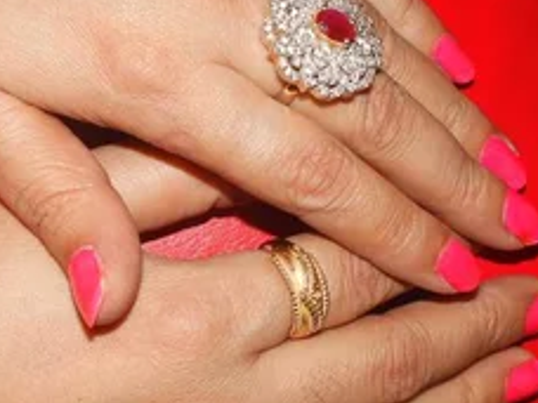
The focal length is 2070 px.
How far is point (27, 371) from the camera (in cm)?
43.5
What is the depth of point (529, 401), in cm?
45.5
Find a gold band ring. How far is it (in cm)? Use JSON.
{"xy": [300, 286], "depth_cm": 44.4}
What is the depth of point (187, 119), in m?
0.431
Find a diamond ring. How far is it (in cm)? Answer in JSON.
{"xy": [322, 38], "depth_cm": 43.1}
